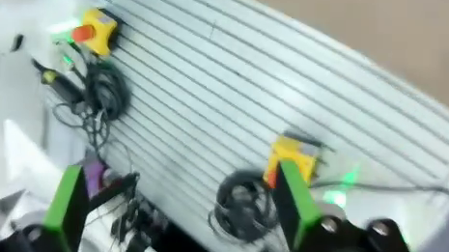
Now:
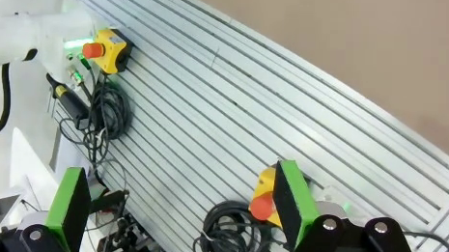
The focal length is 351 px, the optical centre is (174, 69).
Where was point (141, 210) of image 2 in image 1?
[149, 186]
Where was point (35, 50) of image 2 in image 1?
[20, 39]
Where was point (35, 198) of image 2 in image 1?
[38, 187]
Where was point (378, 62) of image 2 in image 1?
[391, 32]
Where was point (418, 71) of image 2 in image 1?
[431, 41]
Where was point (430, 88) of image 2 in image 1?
[442, 56]
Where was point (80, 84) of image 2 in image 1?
[72, 68]
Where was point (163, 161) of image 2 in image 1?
[167, 137]
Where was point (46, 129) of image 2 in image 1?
[34, 110]
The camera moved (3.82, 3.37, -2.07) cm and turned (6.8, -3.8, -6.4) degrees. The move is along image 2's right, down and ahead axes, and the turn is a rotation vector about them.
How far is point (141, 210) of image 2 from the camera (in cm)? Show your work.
Same point in image 1: (149, 186)
Lens distortion: too large to triangulate
Depth ≈ 84.0 cm
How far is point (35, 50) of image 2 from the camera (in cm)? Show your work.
Same point in image 1: (20, 39)
Lens distortion: too large to triangulate
Depth ≈ 79.3 cm
